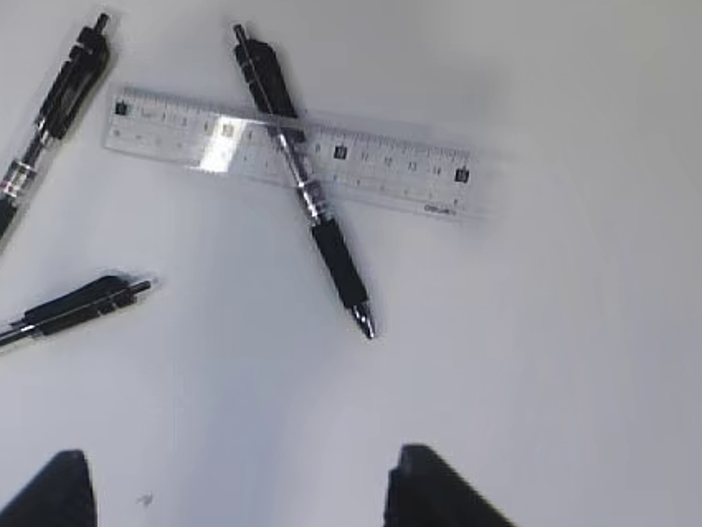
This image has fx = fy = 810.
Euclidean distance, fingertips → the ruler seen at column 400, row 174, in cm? Approximately 23.8 cm.
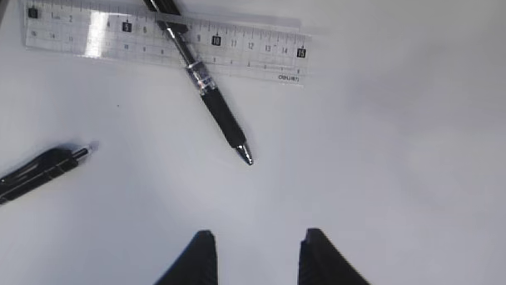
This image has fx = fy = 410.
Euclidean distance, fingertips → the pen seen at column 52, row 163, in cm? Approximately 16.8 cm.
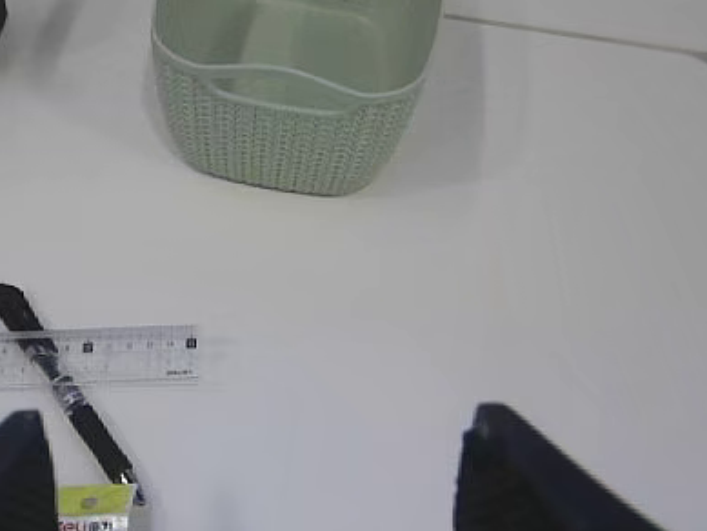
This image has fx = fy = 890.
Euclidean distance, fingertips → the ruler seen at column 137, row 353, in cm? Approximately 32.9 cm.
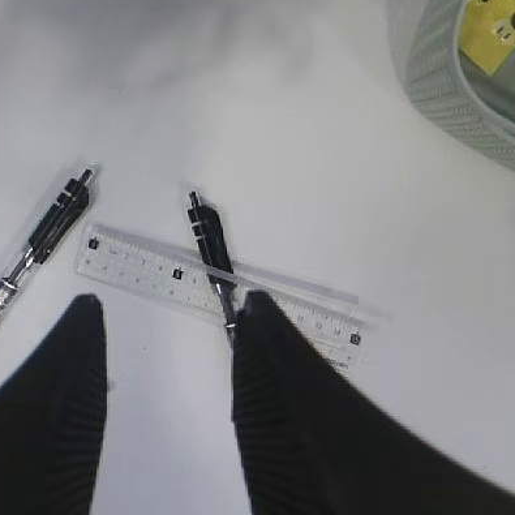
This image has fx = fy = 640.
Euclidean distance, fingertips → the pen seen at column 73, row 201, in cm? Approximately 23.4 cm.
